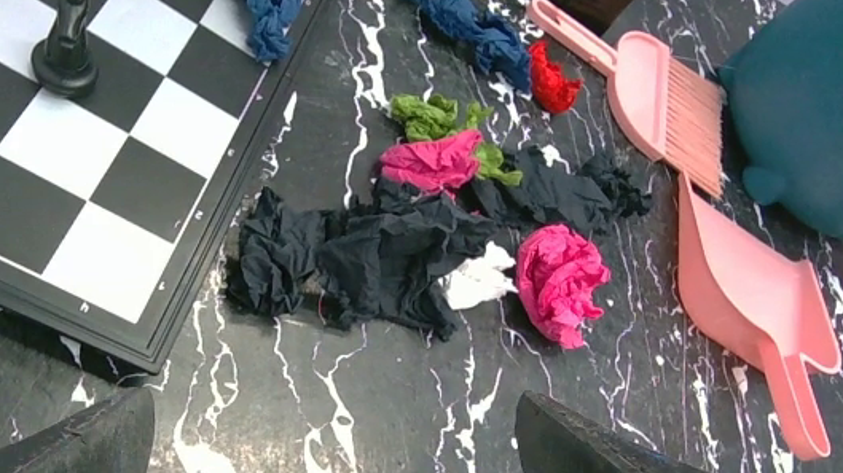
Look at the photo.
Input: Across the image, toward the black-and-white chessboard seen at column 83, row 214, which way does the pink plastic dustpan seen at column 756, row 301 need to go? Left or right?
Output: Left.
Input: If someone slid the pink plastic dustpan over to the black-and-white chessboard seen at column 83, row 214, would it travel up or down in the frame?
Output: Up.
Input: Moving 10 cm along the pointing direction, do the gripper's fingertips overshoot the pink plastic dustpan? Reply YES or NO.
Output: NO.
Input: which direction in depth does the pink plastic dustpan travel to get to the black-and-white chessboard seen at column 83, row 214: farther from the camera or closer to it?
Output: Closer.
